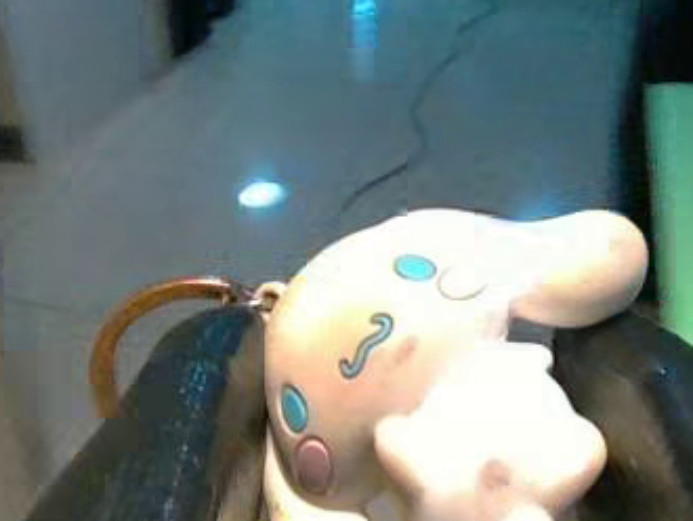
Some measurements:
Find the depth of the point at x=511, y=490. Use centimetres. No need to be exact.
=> 8cm
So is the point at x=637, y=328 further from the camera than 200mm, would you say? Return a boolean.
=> False
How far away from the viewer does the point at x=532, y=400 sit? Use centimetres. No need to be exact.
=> 8cm
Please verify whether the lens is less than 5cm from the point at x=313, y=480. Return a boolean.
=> False
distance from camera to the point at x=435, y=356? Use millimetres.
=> 84mm
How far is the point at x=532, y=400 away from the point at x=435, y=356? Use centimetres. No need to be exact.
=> 1cm
